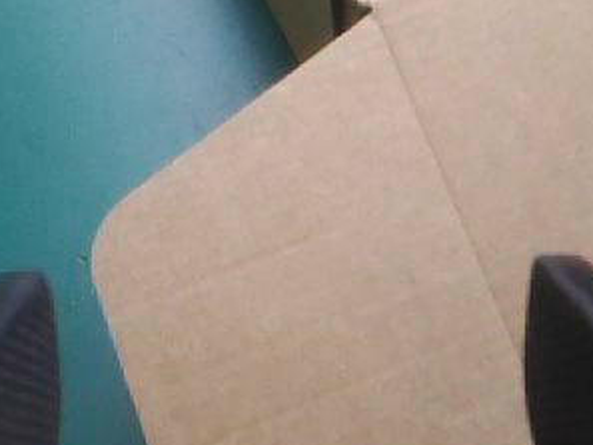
the spot at pixel [64, 128] distance from lens = 0.36 metres
nearer the camera, the spot at pixel [36, 442] or the spot at pixel [156, 88] = the spot at pixel [36, 442]
measured depth of the spot at pixel [588, 344] = 0.10 metres
the spot at pixel [36, 442] / the spot at pixel [64, 128] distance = 0.26 metres
the spot at pixel [88, 218] camera range = 0.34 metres
